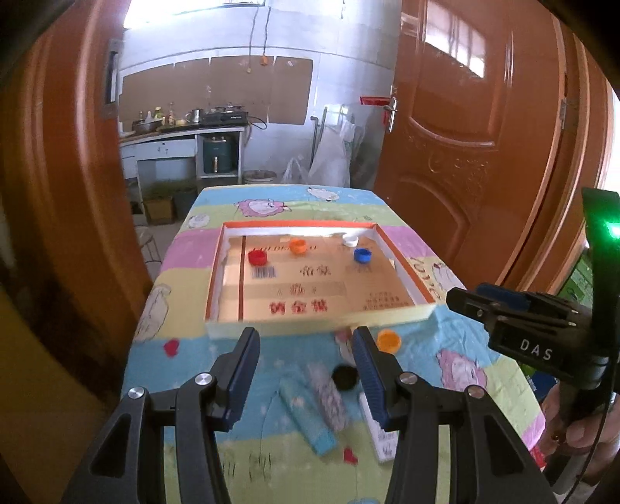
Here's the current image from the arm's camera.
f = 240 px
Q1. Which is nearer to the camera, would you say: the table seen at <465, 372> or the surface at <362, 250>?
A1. table seen at <465, 372>

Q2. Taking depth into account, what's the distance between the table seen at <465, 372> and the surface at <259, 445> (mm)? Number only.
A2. 262

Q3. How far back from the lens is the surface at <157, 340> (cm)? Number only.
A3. 23.3

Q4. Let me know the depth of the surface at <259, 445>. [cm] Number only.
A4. 16.8

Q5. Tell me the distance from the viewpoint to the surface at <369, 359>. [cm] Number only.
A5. 9.1

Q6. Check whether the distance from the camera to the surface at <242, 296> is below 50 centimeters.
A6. Yes

